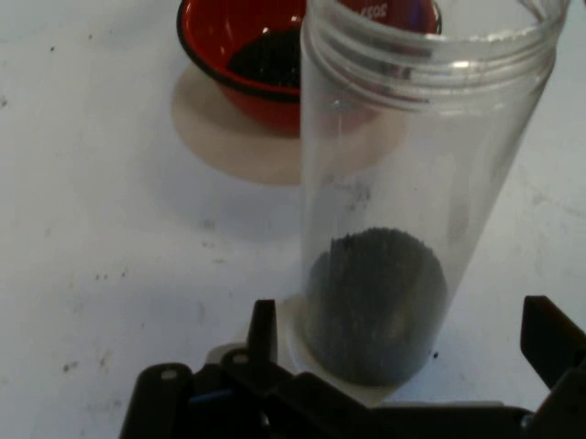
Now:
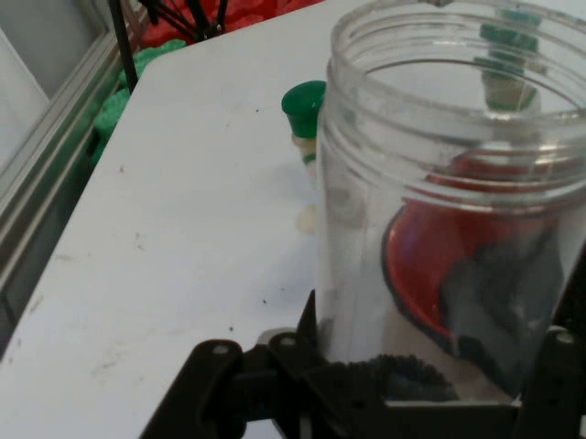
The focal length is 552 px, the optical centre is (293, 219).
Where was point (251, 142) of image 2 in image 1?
out of view
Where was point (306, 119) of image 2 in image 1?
out of view
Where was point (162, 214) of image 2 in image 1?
out of view
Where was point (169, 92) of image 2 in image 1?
out of view
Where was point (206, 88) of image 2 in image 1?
out of view
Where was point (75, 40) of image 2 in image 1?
out of view
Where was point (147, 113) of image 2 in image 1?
out of view
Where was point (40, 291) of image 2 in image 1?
out of view
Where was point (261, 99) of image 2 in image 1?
out of view
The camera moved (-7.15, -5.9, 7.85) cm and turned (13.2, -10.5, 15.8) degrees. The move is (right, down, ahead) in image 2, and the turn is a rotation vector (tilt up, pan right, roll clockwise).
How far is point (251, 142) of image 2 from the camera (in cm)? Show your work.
Same point in image 1: out of view, so can't triangulate
Depth by eye ~ 56.3 cm
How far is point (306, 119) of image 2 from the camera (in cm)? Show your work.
Same point in image 1: out of view, so can't triangulate
Depth by eye ~ 36.4 cm
